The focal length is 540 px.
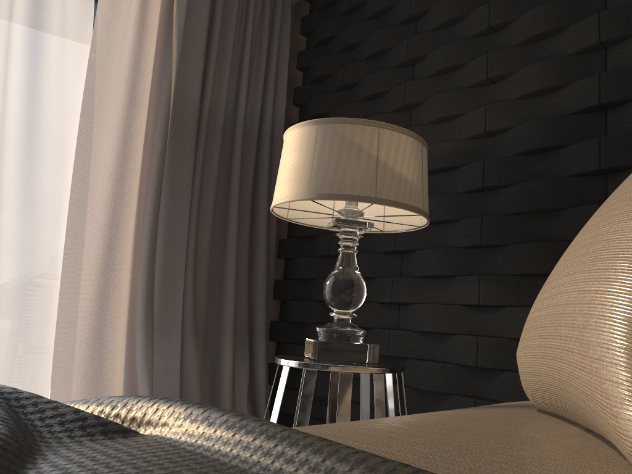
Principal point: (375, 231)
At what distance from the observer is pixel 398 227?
5.79 ft

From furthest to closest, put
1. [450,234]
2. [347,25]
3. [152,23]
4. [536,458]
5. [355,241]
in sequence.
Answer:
[347,25], [152,23], [450,234], [355,241], [536,458]

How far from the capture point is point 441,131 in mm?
2079

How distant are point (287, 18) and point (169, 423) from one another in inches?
117

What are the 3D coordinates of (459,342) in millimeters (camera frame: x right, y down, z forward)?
(282, 375, 1828)

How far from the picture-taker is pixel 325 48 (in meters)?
2.74

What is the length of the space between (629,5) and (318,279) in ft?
5.13

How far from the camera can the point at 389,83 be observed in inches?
91.0

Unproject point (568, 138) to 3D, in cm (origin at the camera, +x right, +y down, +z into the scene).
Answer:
(59, -29, 167)

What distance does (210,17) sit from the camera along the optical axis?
103 inches

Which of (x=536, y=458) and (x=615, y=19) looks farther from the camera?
(x=615, y=19)

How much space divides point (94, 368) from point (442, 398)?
4.22 ft

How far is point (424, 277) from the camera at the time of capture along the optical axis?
2006 millimetres

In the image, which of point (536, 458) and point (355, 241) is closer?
point (536, 458)

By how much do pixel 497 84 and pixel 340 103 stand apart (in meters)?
0.88

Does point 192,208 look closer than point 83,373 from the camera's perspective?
No

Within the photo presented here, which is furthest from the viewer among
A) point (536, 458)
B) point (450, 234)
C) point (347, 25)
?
point (347, 25)

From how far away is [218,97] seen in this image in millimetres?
2576

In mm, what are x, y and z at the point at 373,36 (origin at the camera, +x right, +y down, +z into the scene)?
(-8, -868, 2410)

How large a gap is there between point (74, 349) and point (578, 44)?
6.71 feet

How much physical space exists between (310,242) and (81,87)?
112 centimetres

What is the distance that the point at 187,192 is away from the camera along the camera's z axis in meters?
2.34

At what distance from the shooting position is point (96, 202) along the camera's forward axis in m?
2.09
